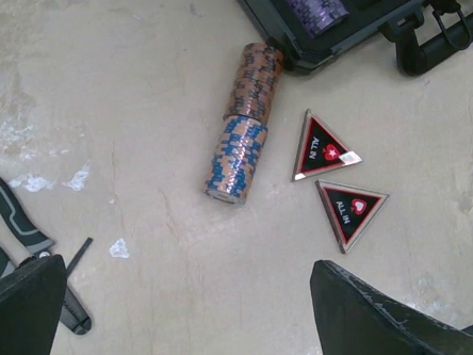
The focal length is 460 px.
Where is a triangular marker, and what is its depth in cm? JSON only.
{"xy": [325, 156], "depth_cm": 42.5}
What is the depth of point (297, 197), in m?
0.422
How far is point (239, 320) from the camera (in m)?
0.400
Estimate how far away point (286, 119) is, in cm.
43.1
